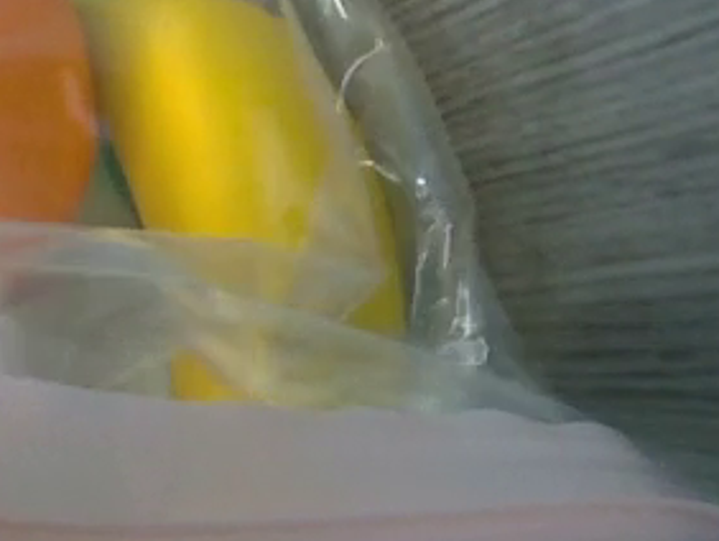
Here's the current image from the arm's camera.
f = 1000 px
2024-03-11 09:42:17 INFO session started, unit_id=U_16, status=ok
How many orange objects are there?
Just one.
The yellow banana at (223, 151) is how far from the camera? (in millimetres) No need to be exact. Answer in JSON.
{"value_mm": 133}
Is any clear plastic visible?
Yes, there is.
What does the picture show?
A close-up of a smooth yellow object and part of an orange one in clear plastic, next to a grey streaked surface with a pale pinkish-white edge at the bottom.
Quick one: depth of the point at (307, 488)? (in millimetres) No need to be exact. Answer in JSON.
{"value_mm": 82}
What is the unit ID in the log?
The unit ID is U_16.
